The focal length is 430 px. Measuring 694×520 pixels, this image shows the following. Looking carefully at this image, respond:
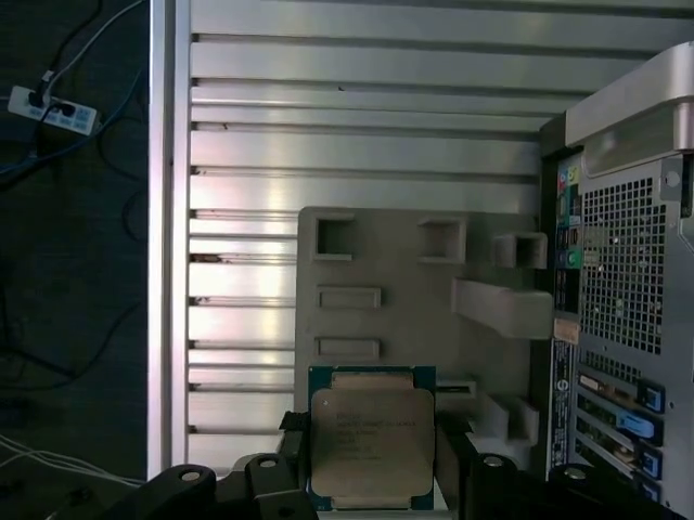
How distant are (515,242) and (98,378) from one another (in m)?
1.25

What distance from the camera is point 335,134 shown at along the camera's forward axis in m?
0.39

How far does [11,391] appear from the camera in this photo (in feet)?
3.96

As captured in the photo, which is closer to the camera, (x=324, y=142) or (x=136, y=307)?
(x=324, y=142)

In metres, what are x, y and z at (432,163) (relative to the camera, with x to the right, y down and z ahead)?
(0.078, -0.094, 0.393)

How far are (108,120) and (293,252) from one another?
1072mm

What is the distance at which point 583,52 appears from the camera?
394 millimetres

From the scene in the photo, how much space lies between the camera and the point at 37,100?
1.15 m

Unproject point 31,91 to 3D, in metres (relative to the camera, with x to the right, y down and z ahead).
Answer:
(-0.858, -0.474, 1.155)

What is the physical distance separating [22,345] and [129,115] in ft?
2.35

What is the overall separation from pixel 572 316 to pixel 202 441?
347 millimetres

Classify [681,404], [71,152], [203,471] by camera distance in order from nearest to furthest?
[203,471]
[681,404]
[71,152]

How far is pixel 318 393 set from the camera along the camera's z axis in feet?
0.47

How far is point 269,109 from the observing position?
1.271ft

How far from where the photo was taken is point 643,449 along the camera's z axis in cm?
26.7

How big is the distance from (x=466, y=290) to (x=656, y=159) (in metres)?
0.15

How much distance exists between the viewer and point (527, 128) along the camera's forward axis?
39.4 centimetres

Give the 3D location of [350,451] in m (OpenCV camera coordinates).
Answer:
(0.001, 0.062, 0.142)

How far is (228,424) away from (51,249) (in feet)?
3.58

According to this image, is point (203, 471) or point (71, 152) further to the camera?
point (71, 152)

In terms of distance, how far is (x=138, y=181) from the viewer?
1189 mm

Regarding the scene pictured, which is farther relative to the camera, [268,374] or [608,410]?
[268,374]

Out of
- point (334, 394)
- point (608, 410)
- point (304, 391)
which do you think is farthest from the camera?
point (304, 391)
